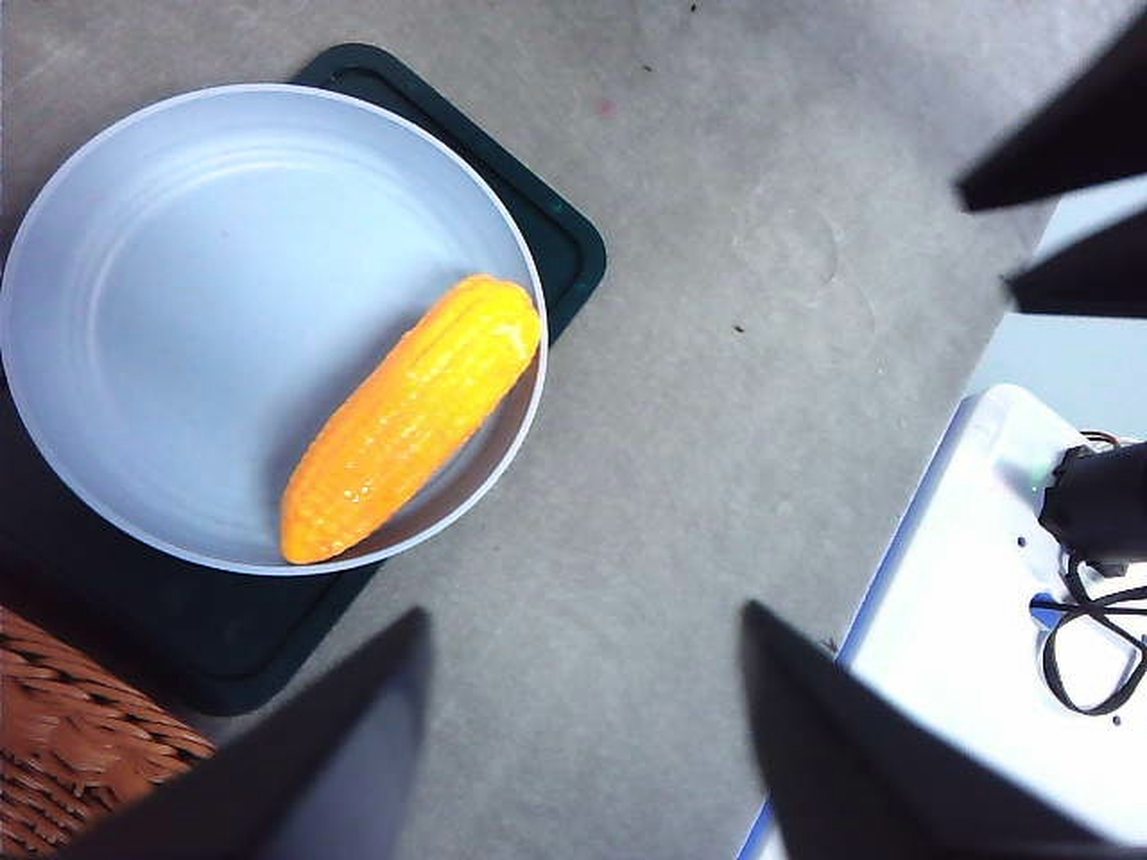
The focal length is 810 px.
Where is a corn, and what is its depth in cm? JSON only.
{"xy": [414, 418], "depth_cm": 30.3}
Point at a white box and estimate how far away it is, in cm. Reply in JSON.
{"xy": [1004, 574], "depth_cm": 43.4}
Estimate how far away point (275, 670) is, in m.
0.314
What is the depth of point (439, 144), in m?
0.361
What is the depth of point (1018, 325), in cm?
48.5
